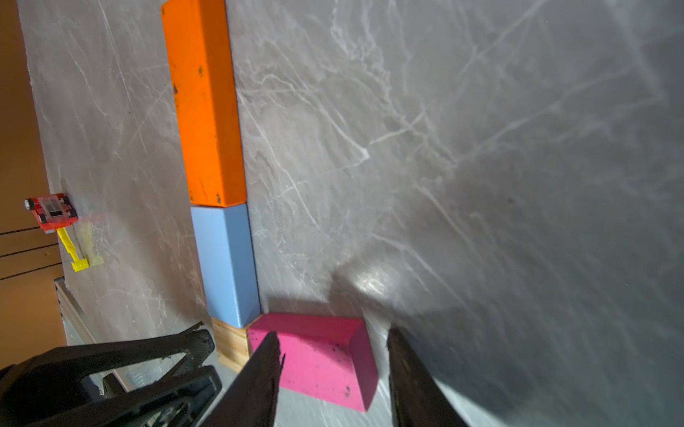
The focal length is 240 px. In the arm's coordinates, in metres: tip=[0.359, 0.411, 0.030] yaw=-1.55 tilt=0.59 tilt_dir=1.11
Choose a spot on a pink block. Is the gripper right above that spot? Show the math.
Pink block: pixel (317, 354)
Going straight down, the gripper lands at: (336, 344)
Error right in the image ≈ -0.008 m
Error up in the image ≈ -0.007 m
Image right, in the arm's axes = (cos(yaw), sin(yaw)) = (cos(-1.55), sin(-1.55)) = (0.021, -1.000)
Image up, in the arm's axes = (-sin(yaw), cos(yaw)) = (1.000, 0.021)
Move = error right × image right + error up × image up = -0.008 × (0.021, -1.000) + (-0.007) × (1.000, 0.021) = (-0.007, 0.008) m
New position = tip + move = (0.359, 0.411) + (-0.007, 0.008) = (0.352, 0.419) m
Length of the move = √((-0.007)² + 0.008²) = 0.011 m
Lined up (within 0.02 m)? 0.011 < 0.02, so yes
